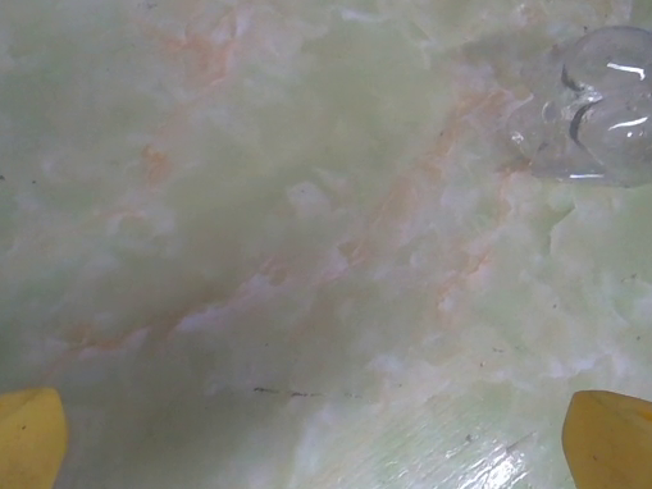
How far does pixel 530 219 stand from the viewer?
0.212m

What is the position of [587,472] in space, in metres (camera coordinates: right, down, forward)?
(0.046, 0.040, 0.090)

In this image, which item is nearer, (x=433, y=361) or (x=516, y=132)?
(x=433, y=361)

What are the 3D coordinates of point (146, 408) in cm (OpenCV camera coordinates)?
(-5.6, 5.1, 15.6)

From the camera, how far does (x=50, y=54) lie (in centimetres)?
17.5

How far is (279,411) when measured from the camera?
0.547ft

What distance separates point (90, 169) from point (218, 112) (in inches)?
1.99

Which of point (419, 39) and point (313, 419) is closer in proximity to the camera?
point (313, 419)

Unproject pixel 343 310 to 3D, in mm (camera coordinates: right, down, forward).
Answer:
(6, 23, 181)

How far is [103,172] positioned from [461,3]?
0.177m

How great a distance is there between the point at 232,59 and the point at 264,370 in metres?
0.118

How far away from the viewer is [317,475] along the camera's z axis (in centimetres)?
16.5

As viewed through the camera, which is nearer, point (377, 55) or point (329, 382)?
point (329, 382)

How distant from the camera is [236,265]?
0.174m

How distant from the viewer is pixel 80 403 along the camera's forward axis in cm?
15.1

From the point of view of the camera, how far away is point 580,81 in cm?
17.7

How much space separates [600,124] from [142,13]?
173 millimetres

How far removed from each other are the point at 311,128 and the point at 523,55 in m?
0.114

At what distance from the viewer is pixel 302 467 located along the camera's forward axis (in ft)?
0.539

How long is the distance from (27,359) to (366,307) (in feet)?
0.366

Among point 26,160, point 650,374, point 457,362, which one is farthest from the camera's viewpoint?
point 650,374

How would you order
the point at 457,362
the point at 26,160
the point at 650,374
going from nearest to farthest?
the point at 26,160 < the point at 457,362 < the point at 650,374

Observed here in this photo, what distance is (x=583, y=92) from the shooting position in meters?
0.177
